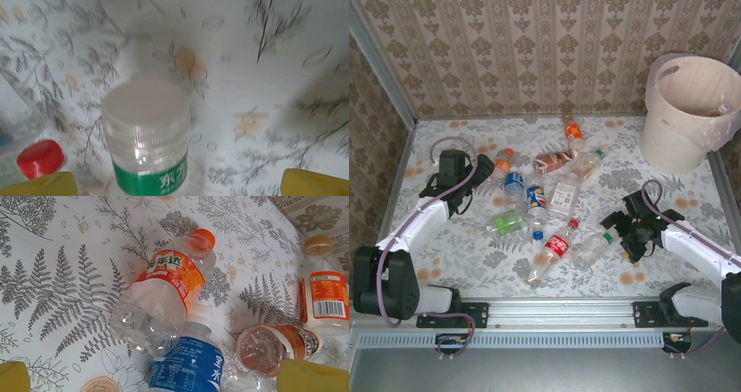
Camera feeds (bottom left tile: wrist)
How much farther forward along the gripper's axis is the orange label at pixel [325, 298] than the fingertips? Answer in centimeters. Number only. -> 24.7
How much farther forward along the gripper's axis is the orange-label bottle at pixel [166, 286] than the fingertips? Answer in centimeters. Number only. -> 11.2
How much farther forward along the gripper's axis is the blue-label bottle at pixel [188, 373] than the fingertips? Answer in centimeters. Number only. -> 7.7
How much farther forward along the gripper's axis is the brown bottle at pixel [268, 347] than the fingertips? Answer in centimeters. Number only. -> 14.0
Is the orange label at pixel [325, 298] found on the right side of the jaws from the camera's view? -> Yes
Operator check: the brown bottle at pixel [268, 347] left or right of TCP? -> right
